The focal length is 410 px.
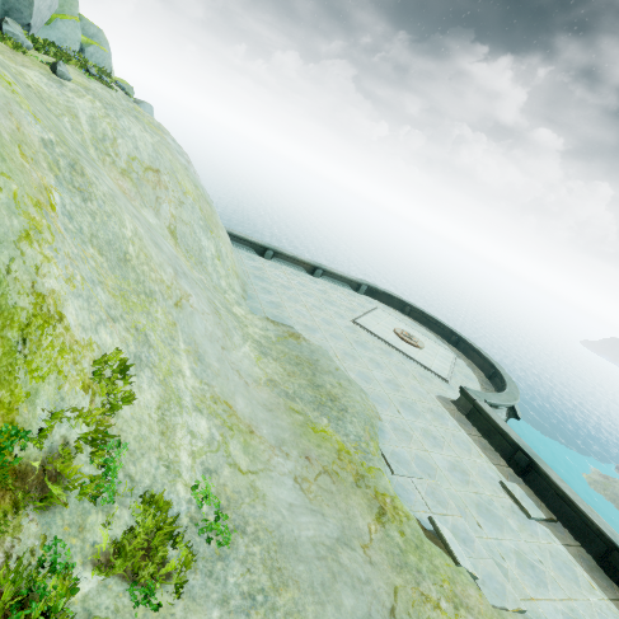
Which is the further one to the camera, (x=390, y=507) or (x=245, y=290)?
(x=245, y=290)

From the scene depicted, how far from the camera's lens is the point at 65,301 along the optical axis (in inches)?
231

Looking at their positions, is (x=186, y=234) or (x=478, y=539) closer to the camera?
(x=478, y=539)

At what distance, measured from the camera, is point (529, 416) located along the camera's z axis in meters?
82.4

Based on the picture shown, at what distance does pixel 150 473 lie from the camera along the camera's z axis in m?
6.64

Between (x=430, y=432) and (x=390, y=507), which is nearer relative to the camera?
(x=390, y=507)

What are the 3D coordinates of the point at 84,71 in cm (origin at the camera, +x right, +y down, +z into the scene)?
(-904, -955, 1512)

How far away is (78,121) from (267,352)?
917cm

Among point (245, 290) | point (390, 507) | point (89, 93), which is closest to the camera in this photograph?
point (390, 507)

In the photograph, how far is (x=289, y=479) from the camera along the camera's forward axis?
884cm

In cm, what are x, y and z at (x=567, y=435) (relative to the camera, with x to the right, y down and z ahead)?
(4822, 2323, 8174)

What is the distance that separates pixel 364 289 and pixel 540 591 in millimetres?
19850

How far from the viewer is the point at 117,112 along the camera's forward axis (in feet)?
44.0

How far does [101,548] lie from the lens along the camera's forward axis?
18.1ft

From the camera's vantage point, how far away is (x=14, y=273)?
506cm

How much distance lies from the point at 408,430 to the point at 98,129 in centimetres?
1433

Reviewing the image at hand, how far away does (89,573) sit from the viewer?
5231 millimetres

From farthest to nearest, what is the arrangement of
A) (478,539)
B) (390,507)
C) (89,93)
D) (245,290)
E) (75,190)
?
(245,290) > (89,93) > (478,539) > (390,507) > (75,190)

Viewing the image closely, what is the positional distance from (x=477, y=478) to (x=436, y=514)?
143 inches

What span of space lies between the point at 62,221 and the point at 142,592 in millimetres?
5570

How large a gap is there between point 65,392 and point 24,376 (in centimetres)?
62

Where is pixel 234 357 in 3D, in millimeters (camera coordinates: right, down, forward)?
(-2149, 1311, 11448)

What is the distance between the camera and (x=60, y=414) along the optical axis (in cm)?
533
